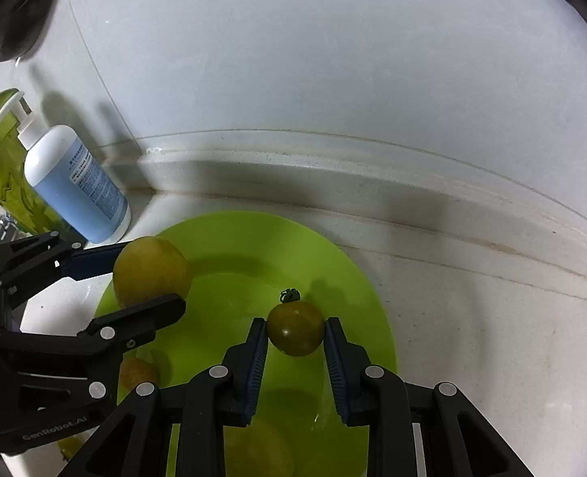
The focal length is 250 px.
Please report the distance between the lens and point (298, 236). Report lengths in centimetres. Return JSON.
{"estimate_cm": 16.4}
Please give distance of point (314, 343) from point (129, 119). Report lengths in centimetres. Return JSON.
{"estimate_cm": 23.7}
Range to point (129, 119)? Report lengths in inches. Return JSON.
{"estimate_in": 6.9}
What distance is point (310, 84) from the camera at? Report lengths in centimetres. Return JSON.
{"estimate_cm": 12.7}
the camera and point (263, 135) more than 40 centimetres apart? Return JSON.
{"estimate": false}
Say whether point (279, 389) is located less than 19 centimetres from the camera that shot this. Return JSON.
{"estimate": true}
